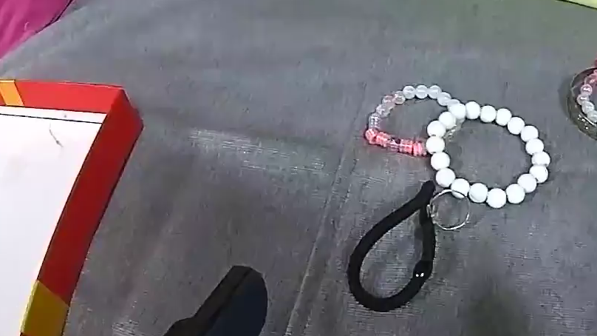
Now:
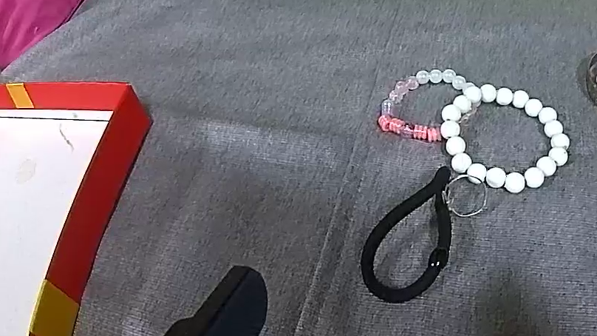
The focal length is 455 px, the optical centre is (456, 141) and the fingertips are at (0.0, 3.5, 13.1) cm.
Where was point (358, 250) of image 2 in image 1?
[345, 259]
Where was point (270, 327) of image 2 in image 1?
[265, 329]
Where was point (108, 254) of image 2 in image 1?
[98, 257]
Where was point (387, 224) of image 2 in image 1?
[374, 235]
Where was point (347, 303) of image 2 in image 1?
[334, 310]
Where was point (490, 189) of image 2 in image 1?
[473, 203]
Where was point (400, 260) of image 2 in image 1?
[385, 270]
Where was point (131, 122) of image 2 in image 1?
[123, 125]
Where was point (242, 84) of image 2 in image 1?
[232, 92]
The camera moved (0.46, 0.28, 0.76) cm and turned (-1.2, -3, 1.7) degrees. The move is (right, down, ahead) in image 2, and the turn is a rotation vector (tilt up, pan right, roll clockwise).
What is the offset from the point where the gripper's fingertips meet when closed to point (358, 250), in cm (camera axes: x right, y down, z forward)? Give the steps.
Match in image 1: (345, 259)
Lens distortion: too large to triangulate
Depth: about 18.8 cm
Right of the camera: about -4.2 cm
Down from the camera: about 4.7 cm
From the fingertips = (right, down, depth) - fingertips = (-4.2, 4.7, 18.8) - (0.0, 3.5, 13.1) = (-4.2, 1.2, 5.7) cm
Would the fingertips close on that exact spot? no
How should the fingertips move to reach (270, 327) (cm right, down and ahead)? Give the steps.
Match in image 1: (265, 329)
Lens distortion: too large to triangulate
Depth: about 16.0 cm
Right of the camera: about -7.4 cm
Down from the camera: about 7.4 cm
From the fingertips = (right, down, depth) - fingertips = (-7.4, 7.4, 16.0) - (0.0, 3.5, 13.1) = (-7.4, 3.9, 2.9) cm
Would the fingertips close on that exact spot? no
